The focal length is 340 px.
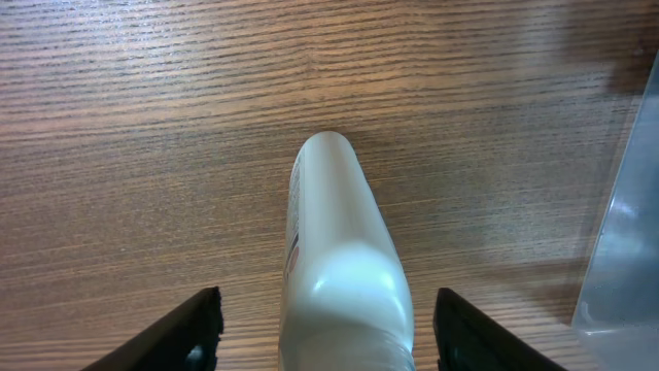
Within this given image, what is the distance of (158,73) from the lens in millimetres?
137

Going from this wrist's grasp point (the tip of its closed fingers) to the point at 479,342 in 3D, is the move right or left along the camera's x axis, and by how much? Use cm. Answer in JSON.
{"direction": "right", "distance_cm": 3.1}

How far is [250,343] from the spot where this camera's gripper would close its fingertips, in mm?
140

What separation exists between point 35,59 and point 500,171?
0.209 metres

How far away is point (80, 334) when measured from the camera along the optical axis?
0.199 m

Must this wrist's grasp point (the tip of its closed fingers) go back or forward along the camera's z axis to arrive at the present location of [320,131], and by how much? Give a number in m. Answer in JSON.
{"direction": "forward", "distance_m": 0.055}

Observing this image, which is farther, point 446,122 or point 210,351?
point 446,122

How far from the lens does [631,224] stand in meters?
0.181

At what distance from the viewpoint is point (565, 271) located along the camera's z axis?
0.638 feet

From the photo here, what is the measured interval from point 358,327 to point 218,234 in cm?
12.1

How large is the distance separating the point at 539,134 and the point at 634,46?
0.049 meters

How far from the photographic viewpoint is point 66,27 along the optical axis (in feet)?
0.421

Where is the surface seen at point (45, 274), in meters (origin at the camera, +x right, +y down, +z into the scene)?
(-0.154, 0.048, 0.179)

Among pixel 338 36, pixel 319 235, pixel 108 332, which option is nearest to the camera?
pixel 319 235

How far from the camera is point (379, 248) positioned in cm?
7.1

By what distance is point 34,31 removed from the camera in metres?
0.129

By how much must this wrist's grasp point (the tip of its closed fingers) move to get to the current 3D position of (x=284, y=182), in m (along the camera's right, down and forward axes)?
(-0.021, -0.035, 0.066)

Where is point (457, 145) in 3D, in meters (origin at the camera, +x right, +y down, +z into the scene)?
(0.060, -0.019, 0.157)

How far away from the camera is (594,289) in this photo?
202mm

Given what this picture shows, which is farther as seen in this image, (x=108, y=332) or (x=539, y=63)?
(x=108, y=332)

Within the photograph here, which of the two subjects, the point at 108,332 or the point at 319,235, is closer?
the point at 319,235

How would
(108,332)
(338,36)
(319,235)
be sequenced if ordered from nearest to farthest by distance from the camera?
(319,235) → (338,36) → (108,332)

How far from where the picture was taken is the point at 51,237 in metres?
0.169

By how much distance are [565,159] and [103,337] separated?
27.7cm

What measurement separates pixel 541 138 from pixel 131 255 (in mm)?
214

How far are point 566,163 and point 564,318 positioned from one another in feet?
0.372

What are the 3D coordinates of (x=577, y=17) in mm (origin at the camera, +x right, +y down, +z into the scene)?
(100, -69, 134)
